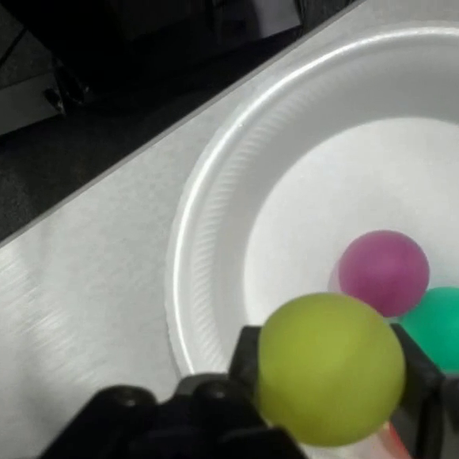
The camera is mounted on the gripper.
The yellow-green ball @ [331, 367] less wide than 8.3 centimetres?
yes
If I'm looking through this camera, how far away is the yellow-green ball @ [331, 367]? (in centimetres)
I'd say 14.3 centimetres.
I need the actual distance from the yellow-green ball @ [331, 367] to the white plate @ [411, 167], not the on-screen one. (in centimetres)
approx 16.8 centimetres
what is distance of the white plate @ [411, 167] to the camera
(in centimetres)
Estimated at 27.6 centimetres.
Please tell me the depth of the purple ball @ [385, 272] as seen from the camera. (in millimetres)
249 millimetres from the camera.
